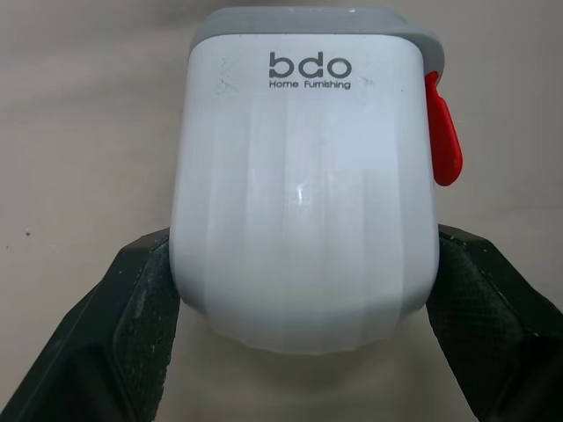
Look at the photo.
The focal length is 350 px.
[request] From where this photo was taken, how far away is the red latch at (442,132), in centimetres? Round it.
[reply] From where the picture was taken, the red latch at (442,132) is about 9 centimetres away.
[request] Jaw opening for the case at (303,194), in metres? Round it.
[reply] For the case at (303,194), the width is 0.06 metres.
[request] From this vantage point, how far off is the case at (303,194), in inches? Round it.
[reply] From where the picture was taken, the case at (303,194) is about 3 inches away.
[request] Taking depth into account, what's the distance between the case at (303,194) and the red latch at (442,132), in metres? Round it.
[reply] The estimated distance from the red latch at (442,132) to the case at (303,194) is 0.05 metres.
